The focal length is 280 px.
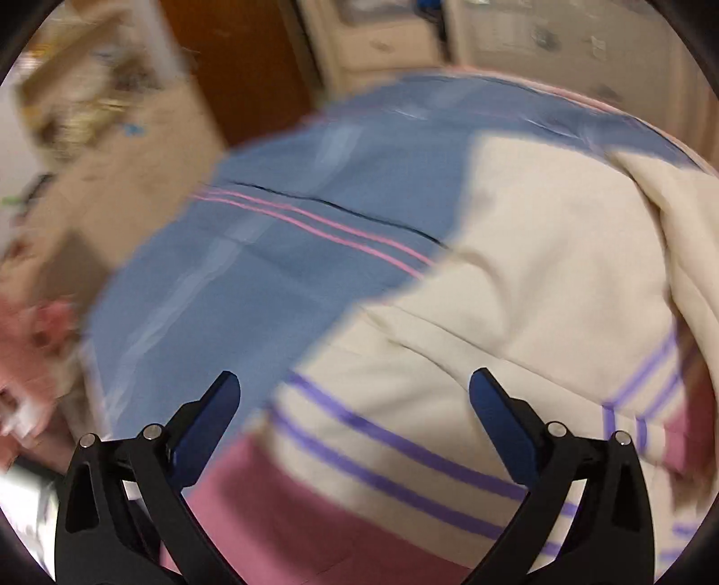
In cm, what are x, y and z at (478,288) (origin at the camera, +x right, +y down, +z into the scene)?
(8.2, -0.4, 17.4)

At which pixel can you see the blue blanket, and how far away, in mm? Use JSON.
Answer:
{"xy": [278, 270], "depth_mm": 230}

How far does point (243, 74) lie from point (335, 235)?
1850mm

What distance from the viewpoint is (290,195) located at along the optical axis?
291mm

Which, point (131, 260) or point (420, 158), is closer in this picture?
point (420, 158)

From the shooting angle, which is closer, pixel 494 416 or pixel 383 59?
pixel 494 416

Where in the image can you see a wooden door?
(242, 62)

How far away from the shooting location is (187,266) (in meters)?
0.285

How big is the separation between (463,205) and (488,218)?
0.025 m

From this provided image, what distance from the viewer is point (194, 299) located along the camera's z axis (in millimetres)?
250

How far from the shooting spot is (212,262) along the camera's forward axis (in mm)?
271

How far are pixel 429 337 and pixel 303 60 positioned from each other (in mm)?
2217

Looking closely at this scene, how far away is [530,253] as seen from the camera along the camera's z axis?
181mm

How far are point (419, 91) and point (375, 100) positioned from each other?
93 mm

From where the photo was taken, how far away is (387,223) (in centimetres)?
23.4

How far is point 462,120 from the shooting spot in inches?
12.63

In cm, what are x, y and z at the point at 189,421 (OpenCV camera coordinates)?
(-5.1, 3.9, 6.8)

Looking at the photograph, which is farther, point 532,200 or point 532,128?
point 532,128

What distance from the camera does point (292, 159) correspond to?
0.342m
